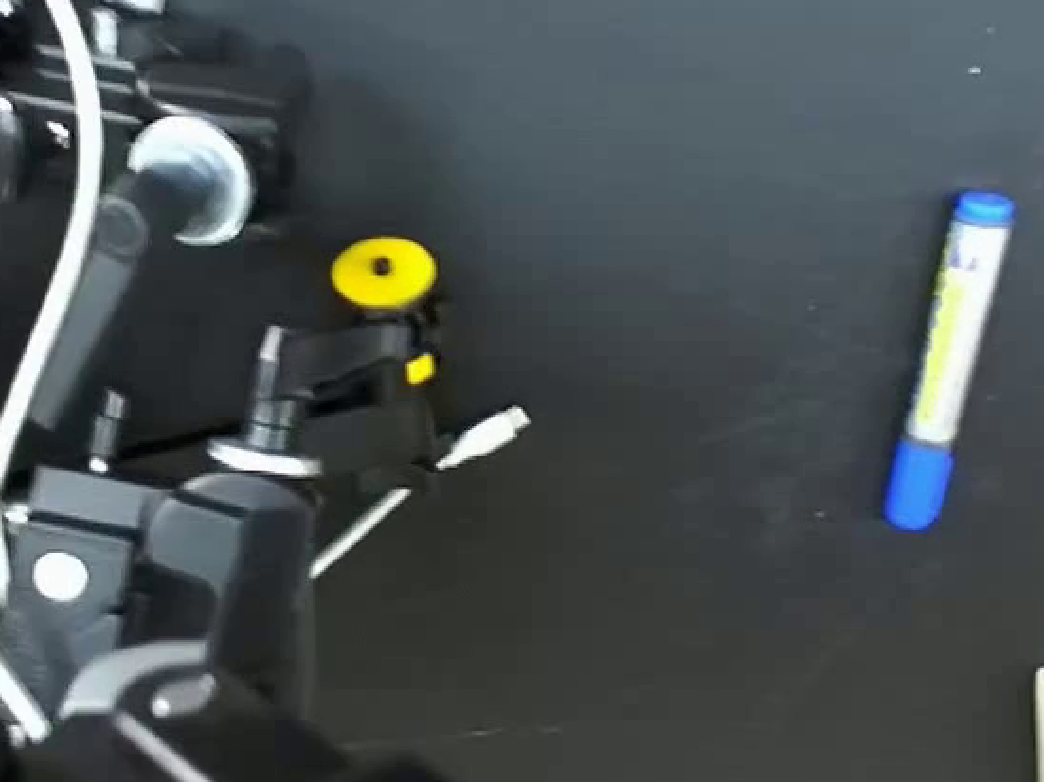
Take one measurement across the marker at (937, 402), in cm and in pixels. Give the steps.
Actual span ≈ 13.1 cm
Endpoints: (906, 530), (989, 191)
Apparent span = √((989 − 906)² + (530 − 191)²) = 349 px
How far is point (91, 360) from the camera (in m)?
0.374
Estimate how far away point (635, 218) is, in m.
0.492
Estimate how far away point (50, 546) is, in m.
0.419
